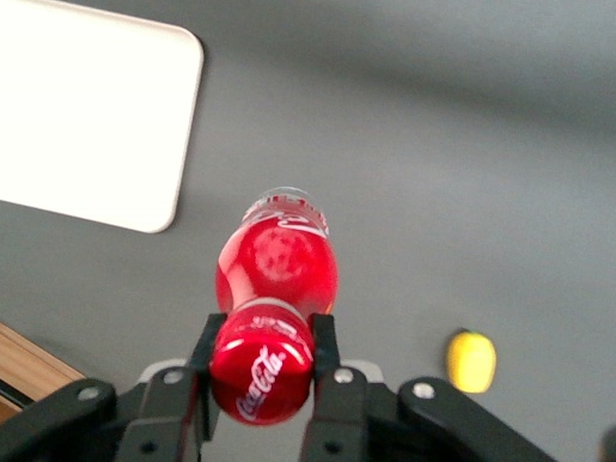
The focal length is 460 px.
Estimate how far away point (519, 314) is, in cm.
61.3
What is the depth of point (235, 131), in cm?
59.1
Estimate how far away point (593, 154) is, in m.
0.58
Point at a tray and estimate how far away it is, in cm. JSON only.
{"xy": [48, 98], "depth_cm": 58.9}
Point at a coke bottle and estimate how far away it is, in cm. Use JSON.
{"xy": [276, 267], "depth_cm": 16.2}
